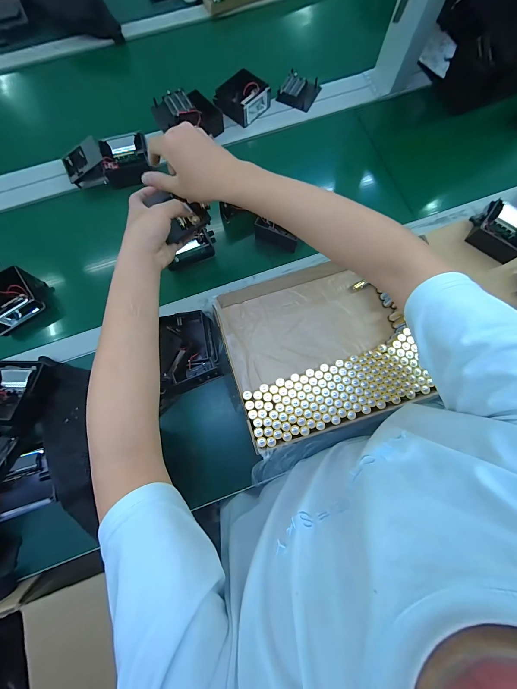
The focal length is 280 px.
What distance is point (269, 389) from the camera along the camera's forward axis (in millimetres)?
419

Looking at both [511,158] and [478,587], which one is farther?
[511,158]

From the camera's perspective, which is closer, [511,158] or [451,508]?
[451,508]

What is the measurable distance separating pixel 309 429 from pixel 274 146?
0.767 m

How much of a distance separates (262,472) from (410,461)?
0.812ft

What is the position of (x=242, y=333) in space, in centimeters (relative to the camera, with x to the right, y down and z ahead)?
(-2.8, -1.9, 48.4)

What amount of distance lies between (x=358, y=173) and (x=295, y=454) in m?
0.799

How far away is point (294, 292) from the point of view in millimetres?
498

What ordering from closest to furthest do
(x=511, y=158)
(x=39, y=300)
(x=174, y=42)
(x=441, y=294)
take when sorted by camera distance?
1. (x=441, y=294)
2. (x=39, y=300)
3. (x=511, y=158)
4. (x=174, y=42)

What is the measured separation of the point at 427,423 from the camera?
27.9 cm

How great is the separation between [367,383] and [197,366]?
0.259m

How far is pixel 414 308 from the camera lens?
299mm

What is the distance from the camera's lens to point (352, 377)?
421 millimetres

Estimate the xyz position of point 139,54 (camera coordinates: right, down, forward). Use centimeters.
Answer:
(-30.3, -74.1, 70.4)

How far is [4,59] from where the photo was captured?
0.641 m

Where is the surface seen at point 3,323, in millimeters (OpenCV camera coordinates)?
(-444, -36, 480)

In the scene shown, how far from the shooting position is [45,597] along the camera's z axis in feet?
1.293

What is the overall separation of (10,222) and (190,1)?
0.785 meters

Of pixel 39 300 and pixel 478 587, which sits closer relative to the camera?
pixel 478 587

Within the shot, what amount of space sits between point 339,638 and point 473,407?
0.662 ft

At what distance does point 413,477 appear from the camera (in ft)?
0.743

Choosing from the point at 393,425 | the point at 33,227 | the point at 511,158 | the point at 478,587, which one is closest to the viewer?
the point at 478,587

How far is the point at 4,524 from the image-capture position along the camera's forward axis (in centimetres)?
42.2
